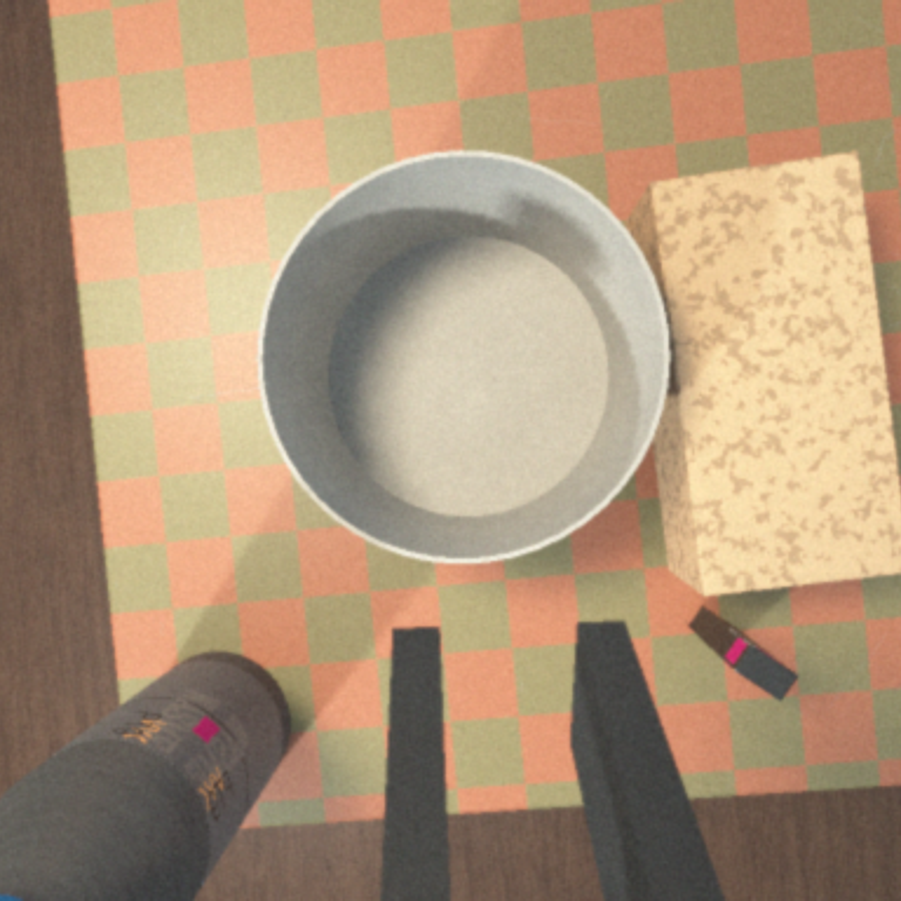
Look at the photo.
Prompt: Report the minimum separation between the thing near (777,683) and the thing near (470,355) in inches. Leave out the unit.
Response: 2.8

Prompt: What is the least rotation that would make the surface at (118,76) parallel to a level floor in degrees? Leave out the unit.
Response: 0

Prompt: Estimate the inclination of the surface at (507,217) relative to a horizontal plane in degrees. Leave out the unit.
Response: 85

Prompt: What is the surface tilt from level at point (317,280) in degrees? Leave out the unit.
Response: 86

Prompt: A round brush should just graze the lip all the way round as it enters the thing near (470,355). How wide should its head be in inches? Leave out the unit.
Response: 4.9

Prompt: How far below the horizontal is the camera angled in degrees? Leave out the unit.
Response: 87

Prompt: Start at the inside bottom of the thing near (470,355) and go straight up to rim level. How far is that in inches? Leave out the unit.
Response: 3.2

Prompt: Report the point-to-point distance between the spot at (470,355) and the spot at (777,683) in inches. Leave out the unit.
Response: 6.5

